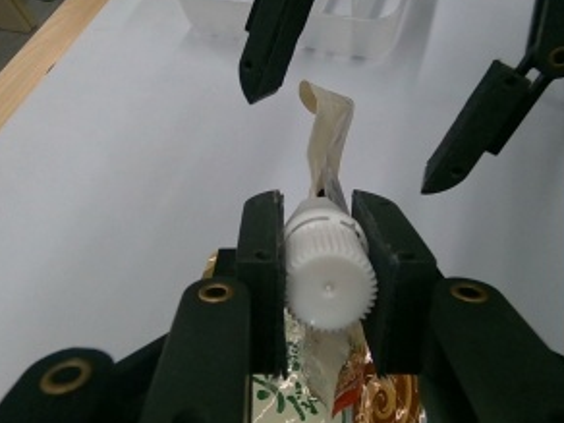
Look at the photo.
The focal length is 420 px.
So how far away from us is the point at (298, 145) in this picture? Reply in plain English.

The point at (298, 145) appears at a camera distance of 14 inches.

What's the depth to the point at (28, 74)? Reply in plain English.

From the lens, the point at (28, 74) is about 18 inches away.

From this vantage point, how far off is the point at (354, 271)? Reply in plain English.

Along the camera's viewing axis, the point at (354, 271) is 3 inches out.

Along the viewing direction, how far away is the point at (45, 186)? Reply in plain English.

The point at (45, 186) lies at roughly 14 inches from the camera.

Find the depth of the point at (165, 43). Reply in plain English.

The z-distance from the camera to the point at (165, 43) is 17 inches.

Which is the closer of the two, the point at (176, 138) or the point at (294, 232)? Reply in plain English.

Comparing the point at (176, 138) and the point at (294, 232), the smaller distance from the camera belongs to the point at (294, 232).

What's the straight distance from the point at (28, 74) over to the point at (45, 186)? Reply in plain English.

The Euclidean distance from the point at (28, 74) to the point at (45, 186) measures 8 inches.

